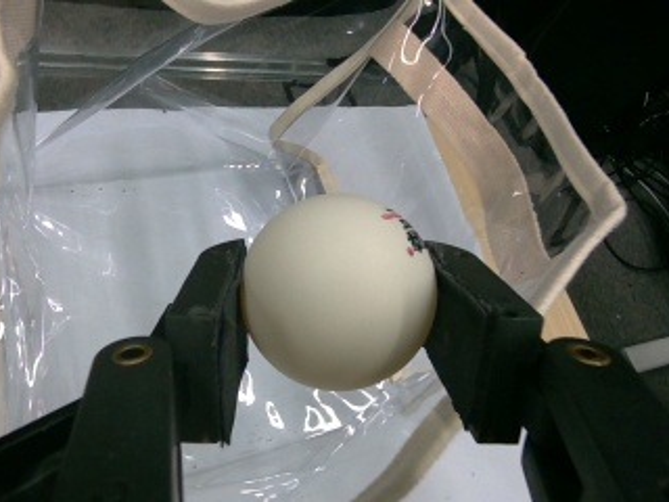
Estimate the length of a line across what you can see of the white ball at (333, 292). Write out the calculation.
Actual span ≈ 3.6 cm
Opposite edges: (243, 292), (435, 292)
Span in the image = 435 - 243 = 192 px
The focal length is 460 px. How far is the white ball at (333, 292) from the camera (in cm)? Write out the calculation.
Distance from the camera = focal length · actual span / span in the image = 460 · 3.6 / 192 = 8.6 cm
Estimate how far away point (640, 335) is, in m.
1.250
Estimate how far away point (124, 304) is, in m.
0.294
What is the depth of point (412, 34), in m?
0.267
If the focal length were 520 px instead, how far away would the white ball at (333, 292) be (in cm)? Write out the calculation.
Distance from the camera = focal length · actual span / span in the image = 520 · 3.6 / 192 = 9.8 cm
